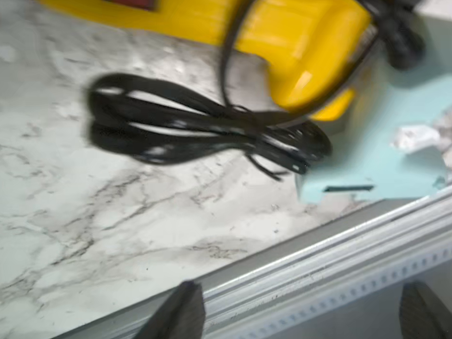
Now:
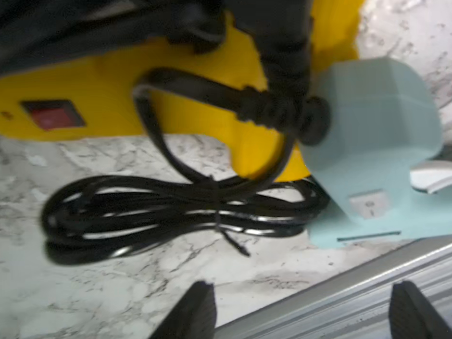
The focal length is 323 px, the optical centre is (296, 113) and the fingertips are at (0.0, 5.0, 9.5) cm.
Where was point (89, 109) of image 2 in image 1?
out of view
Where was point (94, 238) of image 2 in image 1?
[140, 128]
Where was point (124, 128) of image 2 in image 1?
[192, 28]
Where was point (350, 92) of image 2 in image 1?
[437, 33]
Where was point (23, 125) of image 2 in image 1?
out of view
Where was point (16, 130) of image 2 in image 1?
out of view
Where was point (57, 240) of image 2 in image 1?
[104, 121]
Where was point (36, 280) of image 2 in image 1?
out of view
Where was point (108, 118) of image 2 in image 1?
[186, 10]
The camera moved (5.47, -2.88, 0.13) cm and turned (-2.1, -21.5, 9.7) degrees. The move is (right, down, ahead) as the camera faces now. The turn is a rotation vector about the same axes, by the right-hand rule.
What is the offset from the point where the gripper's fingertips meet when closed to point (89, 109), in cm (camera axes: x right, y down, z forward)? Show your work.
Match in image 1: out of view, so can't triangulate
Estimated depth ≈ 9.0 cm
Right of the camera = (x - centre x) × depth / focal length = (89 - 296) × 9.0 / 323 = -5.8 cm
Down from the camera = (y - centre y) × depth / focal length = (109 - 113) × 9.0 / 323 = -0.1 cm
From the fingertips = (right, down, depth) - fingertips = (-5.8, -0.1, 9.0) - (0.0, 5.0, 9.5) = (-5.8, -5.1, -0.5) cm
Between the fingers? no
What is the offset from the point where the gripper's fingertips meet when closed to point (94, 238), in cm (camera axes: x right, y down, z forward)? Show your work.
Match in image 1: (140, 128)
Lens distortion: small
Corrected for the turn = (140, 128) rotated by (2.1, 21.5, -9.7) degrees = (275, 129)
Parallax in x = 275 - 94 = 181 px
Pixels from centre = 275 - 296 = -21 px
Depth = (focal length × move right - pixels from centre × move ahead) / parallax = (323 × 5.47 - (-21) × 0.13) / 181 = (1766.81 - (-2.73)) / 181 = 1769.54 / 181 = 9.8 cm
Right of the camera ≈ -6.1 cm
Down from the camera ≈ 3.5 cm
From the fingertips = (right, down, depth) - fingertips = (-6.1, 3.5, 9.8) - (0.0, 5.0, 9.5) = (-6.1, -1.5, 0.3) cm
Between the fingers? no
